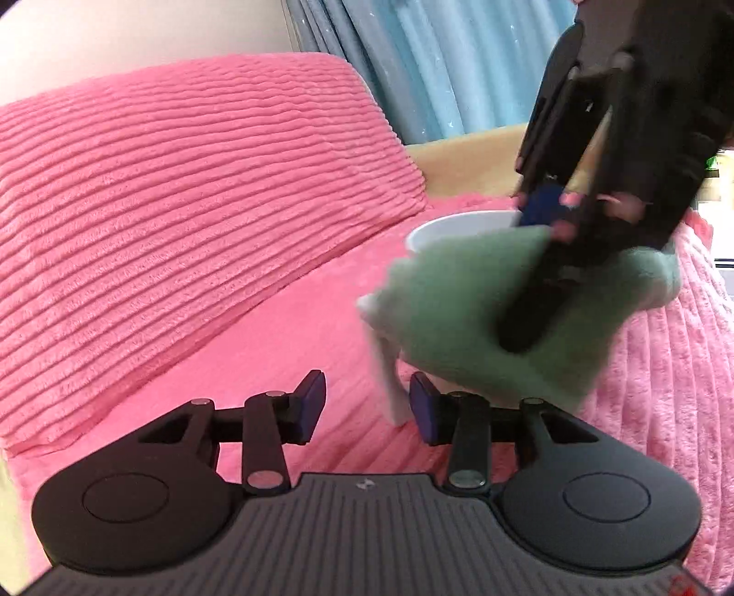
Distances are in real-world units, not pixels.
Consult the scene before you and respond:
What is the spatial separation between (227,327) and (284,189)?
0.668 feet

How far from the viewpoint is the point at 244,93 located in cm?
42.3

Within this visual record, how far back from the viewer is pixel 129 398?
0.286 metres

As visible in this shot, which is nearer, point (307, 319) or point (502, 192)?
point (307, 319)

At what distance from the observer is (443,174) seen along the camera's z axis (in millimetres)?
694

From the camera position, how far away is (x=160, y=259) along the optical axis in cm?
32.1

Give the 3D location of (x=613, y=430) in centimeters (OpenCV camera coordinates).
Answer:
(12.0, 6.2, 12.7)

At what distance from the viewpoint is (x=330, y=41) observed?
28.82 inches

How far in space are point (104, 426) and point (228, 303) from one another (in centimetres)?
20.1

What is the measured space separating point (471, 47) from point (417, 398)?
829mm

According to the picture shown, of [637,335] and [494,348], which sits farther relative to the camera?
[637,335]

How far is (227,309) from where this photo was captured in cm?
37.9

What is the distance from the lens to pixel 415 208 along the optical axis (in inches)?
25.95

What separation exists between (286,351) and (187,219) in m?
0.198

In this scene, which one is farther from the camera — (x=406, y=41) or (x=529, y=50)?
(x=406, y=41)

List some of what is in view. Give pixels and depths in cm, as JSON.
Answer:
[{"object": "pink ribbed cushion", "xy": [184, 193], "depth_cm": 34.5}]

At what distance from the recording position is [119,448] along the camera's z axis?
0.059 m

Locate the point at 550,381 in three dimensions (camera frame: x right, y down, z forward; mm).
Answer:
(68, 29, 111)
